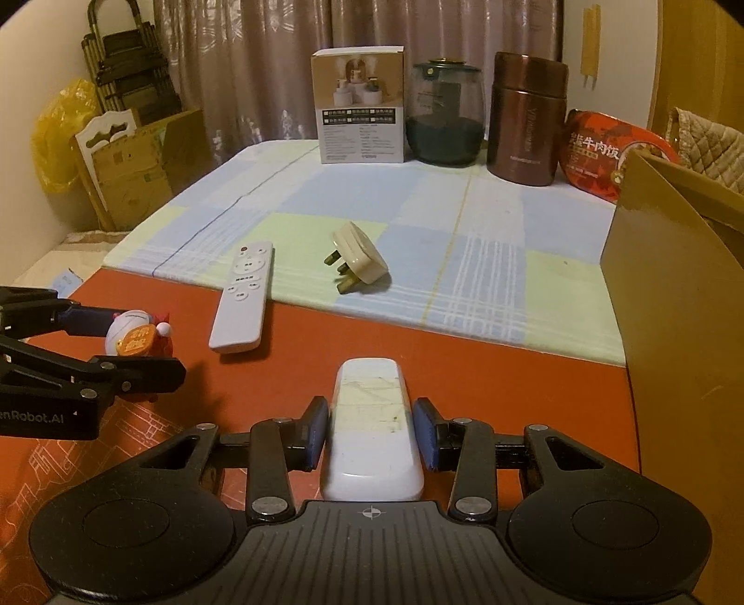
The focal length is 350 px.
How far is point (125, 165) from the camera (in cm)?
88.5
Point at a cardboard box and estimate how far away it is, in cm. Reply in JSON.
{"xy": [145, 169], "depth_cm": 88.4}
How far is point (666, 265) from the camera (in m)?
0.161
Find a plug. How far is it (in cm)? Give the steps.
Pixel: (365, 265)
Opposite edges: (332, 232), (366, 283)
Size in pixels = √((366 - 332)² + (283 - 232)²) = 61 px
True size ≈ 5.0 cm
Depth = focal length · true size / size in pixels = 350 · 5.0 / 61 = 28.7 cm
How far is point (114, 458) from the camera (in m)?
0.177
